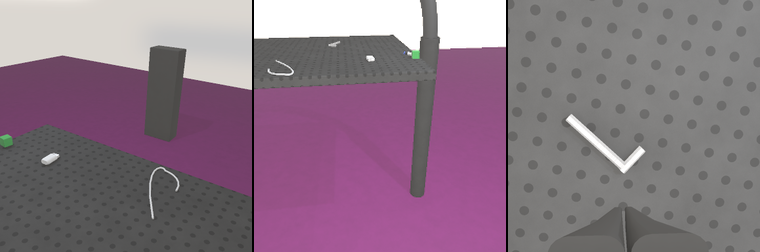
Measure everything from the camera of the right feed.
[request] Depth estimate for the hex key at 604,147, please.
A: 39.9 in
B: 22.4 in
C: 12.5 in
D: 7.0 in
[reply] C: 12.5 in
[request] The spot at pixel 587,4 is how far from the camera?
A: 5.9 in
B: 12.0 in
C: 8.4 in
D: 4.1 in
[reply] B: 12.0 in
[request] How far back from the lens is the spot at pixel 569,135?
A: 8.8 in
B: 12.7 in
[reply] B: 12.7 in
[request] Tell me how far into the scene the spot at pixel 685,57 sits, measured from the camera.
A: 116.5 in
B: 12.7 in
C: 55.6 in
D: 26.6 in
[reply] B: 12.7 in
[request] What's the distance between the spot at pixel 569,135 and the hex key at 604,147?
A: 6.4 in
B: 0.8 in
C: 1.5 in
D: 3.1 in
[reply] C: 1.5 in
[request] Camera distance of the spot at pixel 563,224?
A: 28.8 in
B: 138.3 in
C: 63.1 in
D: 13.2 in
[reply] D: 13.2 in
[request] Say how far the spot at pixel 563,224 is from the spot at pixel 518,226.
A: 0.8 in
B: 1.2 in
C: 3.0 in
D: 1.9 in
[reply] D: 1.9 in
